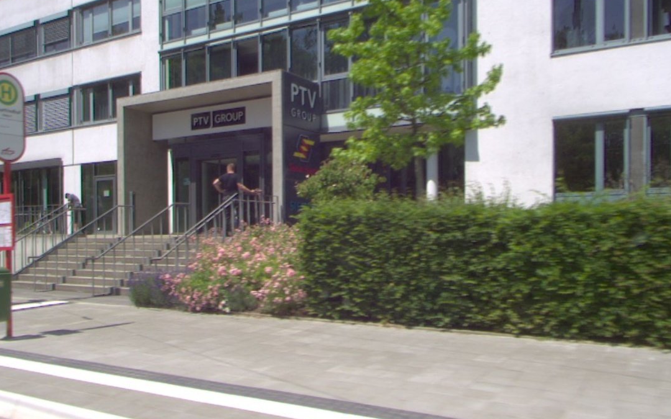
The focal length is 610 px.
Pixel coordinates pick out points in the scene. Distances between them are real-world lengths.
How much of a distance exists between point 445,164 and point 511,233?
416 inches

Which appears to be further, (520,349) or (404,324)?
(404,324)

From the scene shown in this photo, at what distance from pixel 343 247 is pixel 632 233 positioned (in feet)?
12.8

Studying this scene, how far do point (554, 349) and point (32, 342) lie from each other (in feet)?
21.8

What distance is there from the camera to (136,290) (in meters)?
11.4

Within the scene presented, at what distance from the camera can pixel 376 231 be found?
29.8 ft

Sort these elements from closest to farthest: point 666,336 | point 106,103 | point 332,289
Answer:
point 666,336 < point 332,289 < point 106,103

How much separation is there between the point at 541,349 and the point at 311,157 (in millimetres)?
10973

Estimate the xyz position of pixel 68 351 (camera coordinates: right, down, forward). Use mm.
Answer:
(-3301, 1677, 7295)

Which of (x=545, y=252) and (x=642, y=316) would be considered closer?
(x=642, y=316)

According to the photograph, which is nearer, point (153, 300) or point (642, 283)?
point (642, 283)

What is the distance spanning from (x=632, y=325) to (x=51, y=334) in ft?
25.3

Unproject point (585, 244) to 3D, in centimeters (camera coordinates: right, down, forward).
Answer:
(306, 42, 766)

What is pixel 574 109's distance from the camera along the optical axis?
50.5ft

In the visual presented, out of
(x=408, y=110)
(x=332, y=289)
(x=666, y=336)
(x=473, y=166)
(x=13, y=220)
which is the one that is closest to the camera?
(x=666, y=336)

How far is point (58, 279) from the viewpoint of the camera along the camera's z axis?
15.1 m

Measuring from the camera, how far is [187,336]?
26.9 ft

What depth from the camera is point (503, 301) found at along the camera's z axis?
8.35 meters

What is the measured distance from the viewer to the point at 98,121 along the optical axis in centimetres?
2402

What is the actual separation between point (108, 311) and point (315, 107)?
9.18 m

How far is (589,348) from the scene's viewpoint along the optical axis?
24.4ft

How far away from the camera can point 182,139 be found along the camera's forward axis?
21108 millimetres

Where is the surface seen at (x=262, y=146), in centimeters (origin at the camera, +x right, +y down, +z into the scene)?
(-219, -180, 1807)
